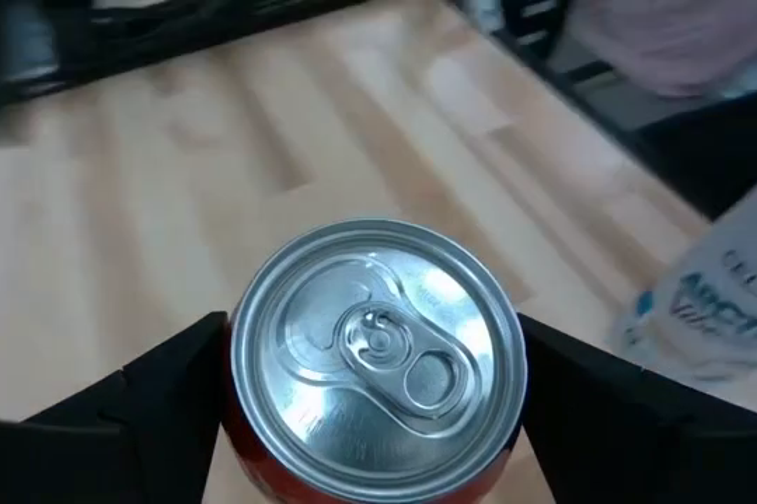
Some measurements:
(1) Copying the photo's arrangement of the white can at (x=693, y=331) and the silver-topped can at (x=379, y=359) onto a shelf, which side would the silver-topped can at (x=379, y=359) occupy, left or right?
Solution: left
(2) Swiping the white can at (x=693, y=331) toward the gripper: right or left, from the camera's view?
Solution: left
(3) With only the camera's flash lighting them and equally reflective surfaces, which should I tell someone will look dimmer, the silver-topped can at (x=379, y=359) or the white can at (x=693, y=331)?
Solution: the white can
